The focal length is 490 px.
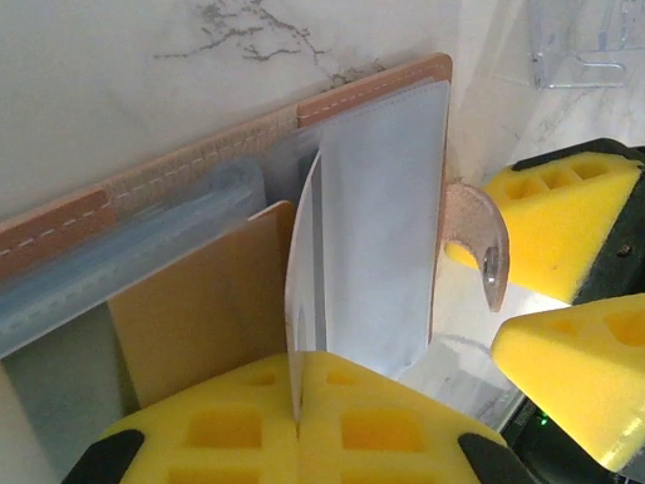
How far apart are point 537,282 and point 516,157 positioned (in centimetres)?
6.2

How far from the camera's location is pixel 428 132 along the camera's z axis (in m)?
0.132

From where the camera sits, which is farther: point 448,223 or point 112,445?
point 448,223

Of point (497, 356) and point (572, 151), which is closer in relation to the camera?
point (497, 356)

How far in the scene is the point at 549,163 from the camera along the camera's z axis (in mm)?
177

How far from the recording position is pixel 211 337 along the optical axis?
8.1cm

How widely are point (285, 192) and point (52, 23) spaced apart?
51mm

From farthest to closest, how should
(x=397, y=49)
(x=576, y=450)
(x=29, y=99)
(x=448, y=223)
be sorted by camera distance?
1. (x=576, y=450)
2. (x=448, y=223)
3. (x=397, y=49)
4. (x=29, y=99)

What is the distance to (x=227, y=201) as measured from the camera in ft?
0.274

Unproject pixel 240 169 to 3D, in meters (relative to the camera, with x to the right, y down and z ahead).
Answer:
(-0.015, -0.014, 0.091)

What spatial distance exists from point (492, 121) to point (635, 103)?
31.7cm

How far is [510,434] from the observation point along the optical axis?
400 millimetres

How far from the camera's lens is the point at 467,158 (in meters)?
0.176

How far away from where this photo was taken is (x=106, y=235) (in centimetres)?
7.2

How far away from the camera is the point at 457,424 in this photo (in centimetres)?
6.8

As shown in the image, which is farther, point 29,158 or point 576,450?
point 576,450

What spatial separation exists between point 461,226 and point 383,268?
4.4 centimetres

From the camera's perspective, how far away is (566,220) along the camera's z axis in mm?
169

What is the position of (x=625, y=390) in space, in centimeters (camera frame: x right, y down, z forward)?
(6.7, 3.3, 11.2)

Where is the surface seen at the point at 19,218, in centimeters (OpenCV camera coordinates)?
(-4.0, -0.3, 6.3)

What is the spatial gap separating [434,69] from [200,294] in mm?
92

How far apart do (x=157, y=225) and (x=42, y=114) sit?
0.022 m

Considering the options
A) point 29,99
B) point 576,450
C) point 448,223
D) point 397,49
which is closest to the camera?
point 29,99
